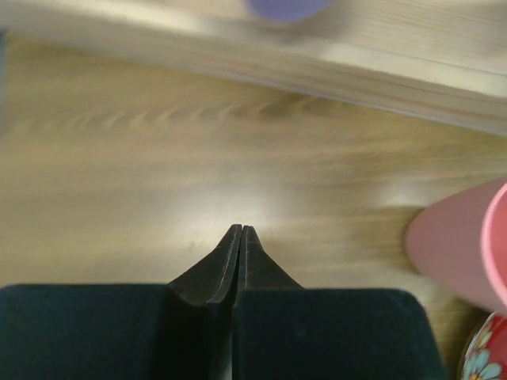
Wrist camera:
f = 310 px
Where's the red floral plate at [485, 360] relative to the claw, left or right? Reply in plain English.

Easy: right.

distance camera the pink cup
Reply in plain English.

Looks like 16.1 cm.

How far do I shift left or right to line up with the pink cup? Reply in plain English.

That's 11.2 cm right.

